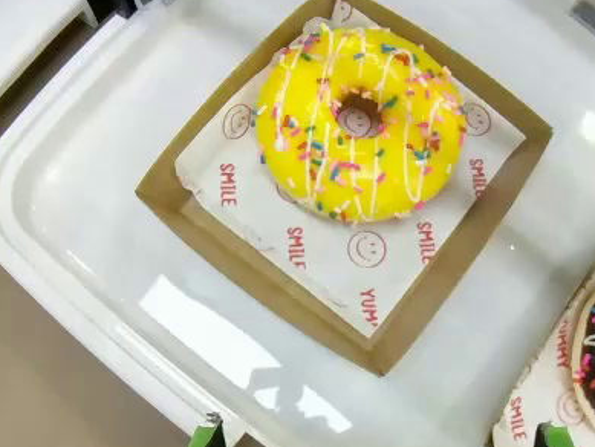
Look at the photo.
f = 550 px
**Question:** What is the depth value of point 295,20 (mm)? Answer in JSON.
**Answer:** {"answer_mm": 252}

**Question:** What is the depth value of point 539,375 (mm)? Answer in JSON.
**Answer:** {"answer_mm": 233}

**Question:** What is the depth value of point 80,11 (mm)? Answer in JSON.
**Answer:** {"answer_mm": 271}

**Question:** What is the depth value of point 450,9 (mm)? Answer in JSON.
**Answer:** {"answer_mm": 290}

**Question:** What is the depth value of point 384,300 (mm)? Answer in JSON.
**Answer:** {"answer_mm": 244}

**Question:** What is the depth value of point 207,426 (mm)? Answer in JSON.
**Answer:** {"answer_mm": 140}

